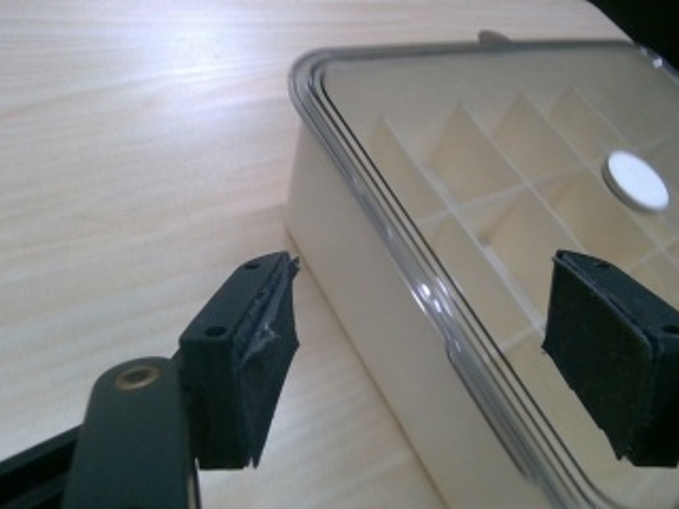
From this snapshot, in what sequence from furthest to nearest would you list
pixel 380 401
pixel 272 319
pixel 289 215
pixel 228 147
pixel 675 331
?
pixel 228 147 > pixel 289 215 > pixel 380 401 > pixel 272 319 > pixel 675 331

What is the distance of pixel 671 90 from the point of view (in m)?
0.305

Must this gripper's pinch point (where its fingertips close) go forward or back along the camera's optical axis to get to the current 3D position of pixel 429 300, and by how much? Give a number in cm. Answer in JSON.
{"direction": "forward", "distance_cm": 2.6}

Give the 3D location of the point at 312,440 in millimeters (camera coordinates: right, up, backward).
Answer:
(-10, -75, -187)

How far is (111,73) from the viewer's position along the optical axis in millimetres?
266

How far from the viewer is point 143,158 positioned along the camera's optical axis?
24.1 cm

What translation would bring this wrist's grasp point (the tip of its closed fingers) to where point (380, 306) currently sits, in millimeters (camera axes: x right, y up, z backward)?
(-3, -12, -64)

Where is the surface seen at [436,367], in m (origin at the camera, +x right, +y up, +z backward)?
(0.033, -0.039, -0.156)

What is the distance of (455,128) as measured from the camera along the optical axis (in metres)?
0.265

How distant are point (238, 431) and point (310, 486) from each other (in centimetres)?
12.3

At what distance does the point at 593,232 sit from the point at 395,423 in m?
0.171

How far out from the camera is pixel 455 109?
260mm

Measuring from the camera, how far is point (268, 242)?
9.17 inches

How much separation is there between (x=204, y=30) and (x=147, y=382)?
11.73 inches

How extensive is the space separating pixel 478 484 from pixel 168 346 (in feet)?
0.427

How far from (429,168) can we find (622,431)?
231 millimetres

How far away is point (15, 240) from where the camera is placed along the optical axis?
201 mm

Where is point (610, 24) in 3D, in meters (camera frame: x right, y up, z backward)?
(0.338, 0.288, -0.545)

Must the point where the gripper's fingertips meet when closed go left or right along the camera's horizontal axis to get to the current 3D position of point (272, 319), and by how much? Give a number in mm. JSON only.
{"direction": "left", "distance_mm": 31}

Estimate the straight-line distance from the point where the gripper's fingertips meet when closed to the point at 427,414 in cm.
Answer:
8.0

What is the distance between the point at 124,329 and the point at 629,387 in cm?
18.1

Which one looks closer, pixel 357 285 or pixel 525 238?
pixel 357 285

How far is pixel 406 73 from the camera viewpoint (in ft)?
0.714

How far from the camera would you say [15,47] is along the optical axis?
25.8cm

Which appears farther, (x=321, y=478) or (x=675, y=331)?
(x=321, y=478)

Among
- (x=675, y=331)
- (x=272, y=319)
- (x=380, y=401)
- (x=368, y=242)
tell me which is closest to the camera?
(x=675, y=331)

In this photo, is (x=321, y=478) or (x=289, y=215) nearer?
(x=321, y=478)
